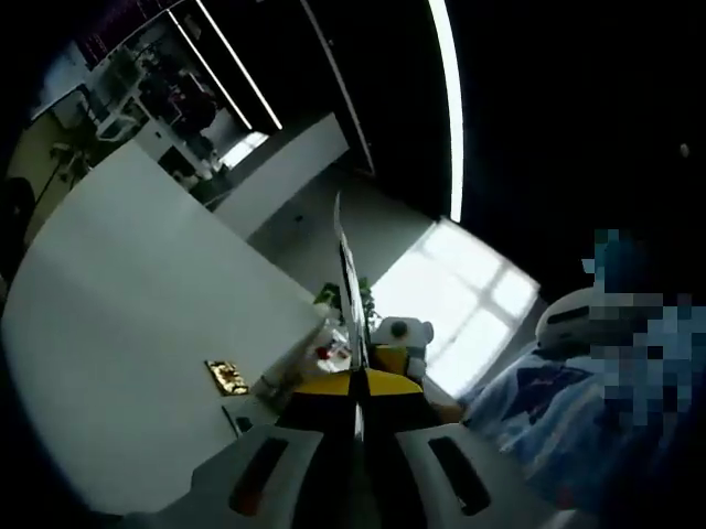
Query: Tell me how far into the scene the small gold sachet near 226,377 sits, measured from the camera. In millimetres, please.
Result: 287 millimetres, roughly.
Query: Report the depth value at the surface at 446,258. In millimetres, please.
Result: The surface at 446,258 sits about 2859 millimetres away.
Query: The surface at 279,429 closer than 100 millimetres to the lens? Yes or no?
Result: Yes.
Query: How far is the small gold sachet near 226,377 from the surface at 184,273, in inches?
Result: About 10.2 inches, straight-line.
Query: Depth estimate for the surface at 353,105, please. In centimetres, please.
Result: Somewhere near 255.6 centimetres.
